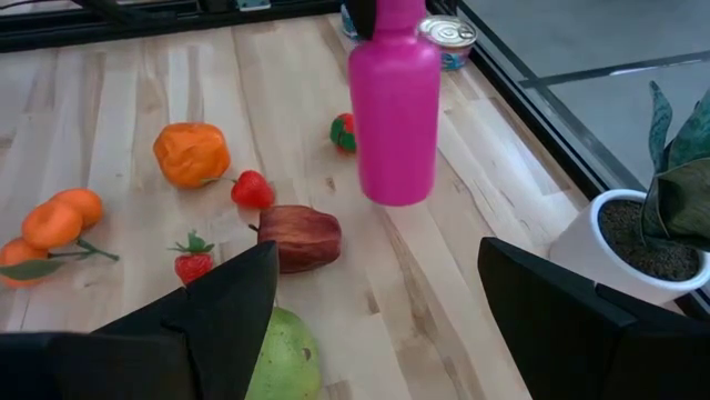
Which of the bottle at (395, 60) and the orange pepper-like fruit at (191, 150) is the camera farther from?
orange pepper-like fruit

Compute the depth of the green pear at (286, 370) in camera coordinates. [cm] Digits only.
23.4

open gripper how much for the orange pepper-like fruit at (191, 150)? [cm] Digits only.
6.7

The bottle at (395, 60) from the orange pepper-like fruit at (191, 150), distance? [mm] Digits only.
224

